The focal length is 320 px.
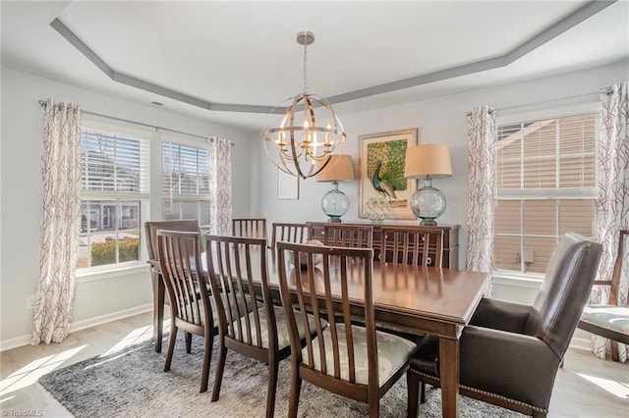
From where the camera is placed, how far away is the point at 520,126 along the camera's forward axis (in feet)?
10.3

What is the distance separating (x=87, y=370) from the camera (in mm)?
2357

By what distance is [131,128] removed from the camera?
12.0 ft

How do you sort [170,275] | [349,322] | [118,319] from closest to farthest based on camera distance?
[349,322] → [170,275] → [118,319]

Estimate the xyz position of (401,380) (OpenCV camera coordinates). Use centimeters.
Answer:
(61, 121, 225)

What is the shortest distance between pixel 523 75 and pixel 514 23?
851 millimetres

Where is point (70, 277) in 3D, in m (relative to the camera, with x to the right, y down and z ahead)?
(-2.33, 0.65, 3.04)

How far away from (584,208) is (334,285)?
8.44 ft

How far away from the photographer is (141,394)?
2.06 meters

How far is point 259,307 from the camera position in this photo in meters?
2.31

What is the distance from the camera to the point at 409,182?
3.64 metres

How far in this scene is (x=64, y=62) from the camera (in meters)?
2.61

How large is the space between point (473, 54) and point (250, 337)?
9.16 feet

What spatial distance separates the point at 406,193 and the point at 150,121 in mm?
3159

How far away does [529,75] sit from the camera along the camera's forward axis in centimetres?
289

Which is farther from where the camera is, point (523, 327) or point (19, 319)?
point (19, 319)

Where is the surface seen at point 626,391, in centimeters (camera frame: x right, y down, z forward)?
(207, 122, 212)

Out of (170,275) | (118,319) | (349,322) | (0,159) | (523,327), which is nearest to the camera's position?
(349,322)

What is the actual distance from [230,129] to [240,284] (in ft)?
11.9

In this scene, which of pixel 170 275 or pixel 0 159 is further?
pixel 0 159

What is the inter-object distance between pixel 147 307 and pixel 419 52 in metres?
3.94

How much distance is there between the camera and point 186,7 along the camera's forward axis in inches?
80.4
